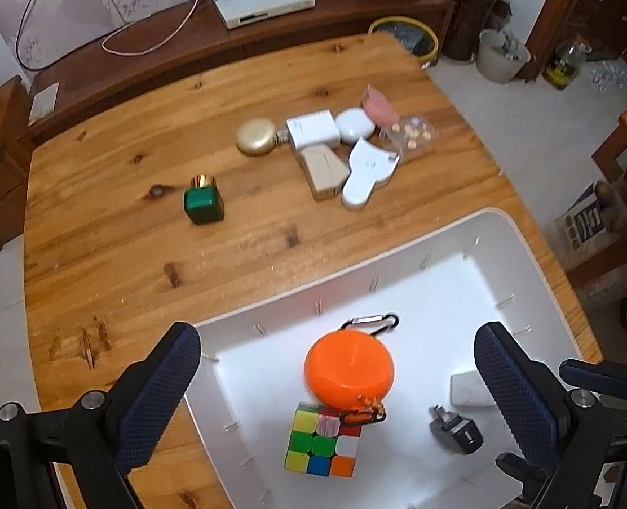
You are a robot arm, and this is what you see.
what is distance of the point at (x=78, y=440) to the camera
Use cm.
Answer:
Around 5.6 centimeters.
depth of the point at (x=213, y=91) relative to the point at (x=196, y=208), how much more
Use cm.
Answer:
Roughly 10.5 centimeters.
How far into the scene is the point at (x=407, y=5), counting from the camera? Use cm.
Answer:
About 99.8 centimeters from the camera.
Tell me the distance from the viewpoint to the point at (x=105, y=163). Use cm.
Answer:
40.4 centimeters, roughly.
